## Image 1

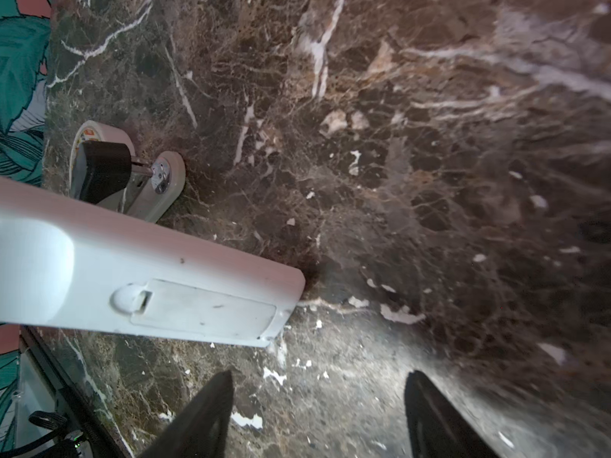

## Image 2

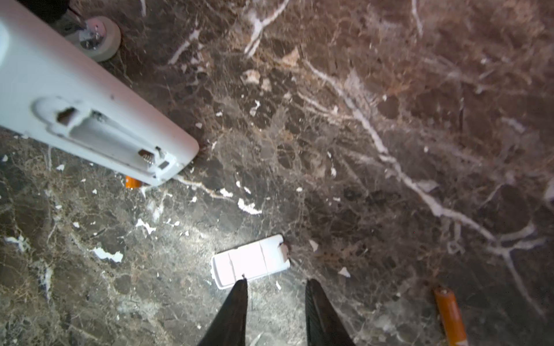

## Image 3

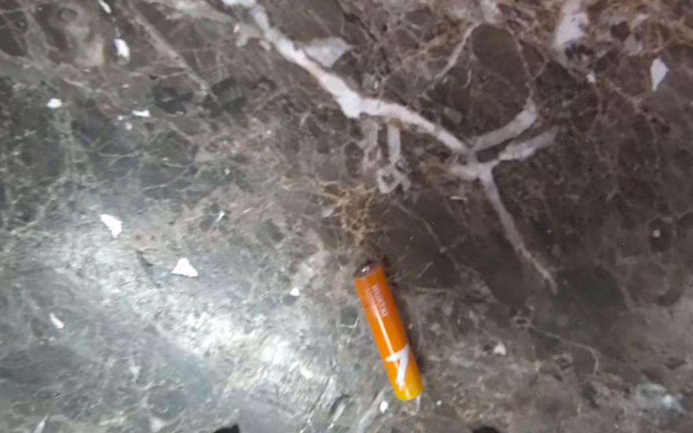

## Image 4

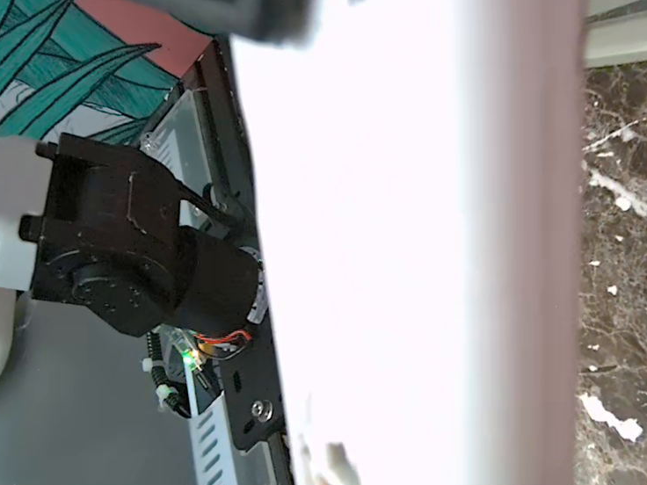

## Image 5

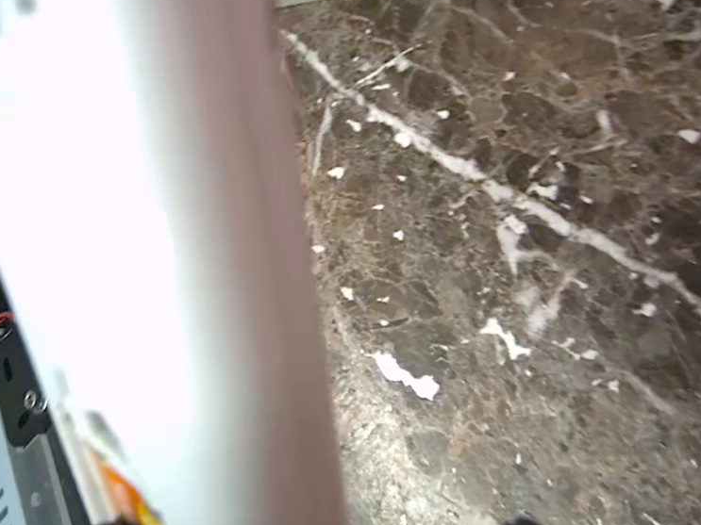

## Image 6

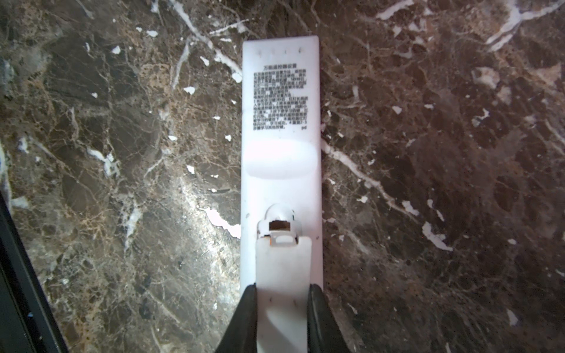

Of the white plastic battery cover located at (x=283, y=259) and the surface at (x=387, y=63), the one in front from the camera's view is the white plastic battery cover located at (x=283, y=259).
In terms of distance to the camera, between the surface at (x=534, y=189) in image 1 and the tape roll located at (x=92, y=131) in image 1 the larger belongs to the tape roll located at (x=92, y=131) in image 1.
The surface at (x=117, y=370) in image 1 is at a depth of 11.1 in.
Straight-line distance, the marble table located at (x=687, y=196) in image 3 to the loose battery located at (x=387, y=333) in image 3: 4.1 in.
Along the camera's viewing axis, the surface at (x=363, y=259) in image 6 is 4.9 in out.
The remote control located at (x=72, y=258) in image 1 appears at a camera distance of 3.5 in.
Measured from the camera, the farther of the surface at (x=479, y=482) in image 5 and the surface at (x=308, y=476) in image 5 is the surface at (x=479, y=482) in image 5.
